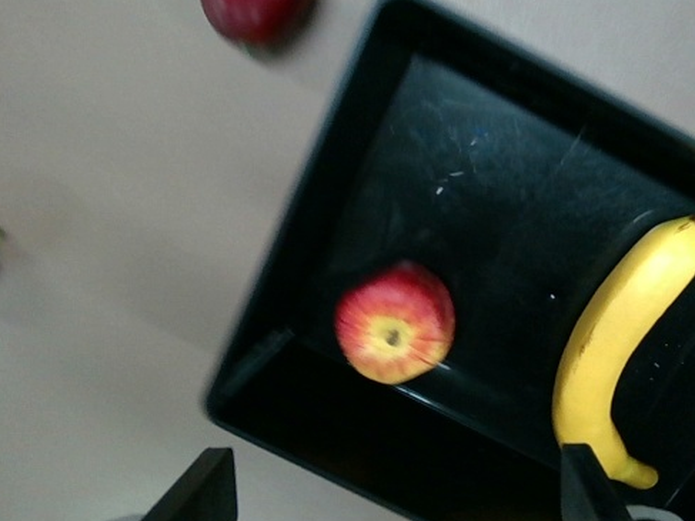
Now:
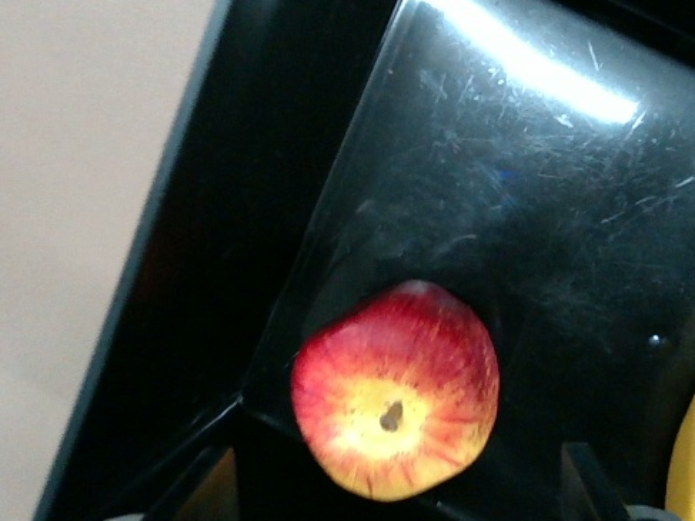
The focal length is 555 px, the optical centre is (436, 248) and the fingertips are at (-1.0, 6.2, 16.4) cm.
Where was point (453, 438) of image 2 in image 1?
[427, 350]
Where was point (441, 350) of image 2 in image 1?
[421, 301]
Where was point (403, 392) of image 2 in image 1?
[399, 324]
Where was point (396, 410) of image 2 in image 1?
[395, 334]
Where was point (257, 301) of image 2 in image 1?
[307, 272]
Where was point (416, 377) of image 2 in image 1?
[406, 316]
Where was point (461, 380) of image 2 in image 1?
[432, 318]
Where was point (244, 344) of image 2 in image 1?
[297, 297]
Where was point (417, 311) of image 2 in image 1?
[408, 280]
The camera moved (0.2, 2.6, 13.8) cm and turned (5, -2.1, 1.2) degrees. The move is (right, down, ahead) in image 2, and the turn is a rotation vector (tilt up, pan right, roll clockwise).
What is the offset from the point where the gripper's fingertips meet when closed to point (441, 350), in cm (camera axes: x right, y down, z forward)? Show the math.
In image 1: (421, 301)
Lens distortion: small
Corrected for the turn = (421, 301) rotated by (-5, 2.1, -1.2) degrees = (443, 350)
Parallax in x = 443 - 441 = 2 px, too small to triangulate
Depth ≈ 17.0 cm
Right of the camera = (x - centre x) · depth / focal length = (441 - 436) · 17.0 / 555 = 0.2 cm
Down from the camera = (y - centre y) · depth / focal length = (350 - 248) · 17.0 / 555 = 3.1 cm
From the fingertips = (right, down, depth) - fingertips = (0.2, 3.1, 17.0) - (-1.0, 6.2, 16.4) = (1.2, -3.1, 0.6) cm
Would closing now pinch that exact spot? no
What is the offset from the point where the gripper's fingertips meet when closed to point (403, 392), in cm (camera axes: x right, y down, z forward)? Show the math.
In image 1: (399, 324)
Lens distortion: small
Corrected for the turn = (399, 324) rotated by (-5, 2.1, -1.2) degrees = (421, 374)
Parallax in x = 421 - 403 = 18 px
Pixels from centre = 421 - 436 = -15 px
Depth = (focal length · move right - pixels from centre · move ahead) / parallax = (555 · 0.2 - (-15) · 13.8) / 18 = (111 - (-207)) / 18 = 318 / 18 = 17.7 cm
Right of the camera = (x - centre x) · depth / focal length = (403 - 436) · 17.7 / 555 = -1.1 cm
Down from the camera = (y - centre y) · depth / focal length = (392 - 248) · 17.7 / 555 = 4.6 cm
From the fingertips = (right, down, depth) - fingertips = (-1.1, 4.6, 17.7) - (-1.0, 6.2, 16.4) = (-0.1, -1.6, 1.3) cm
Would closing now pinch that exact spot? maybe
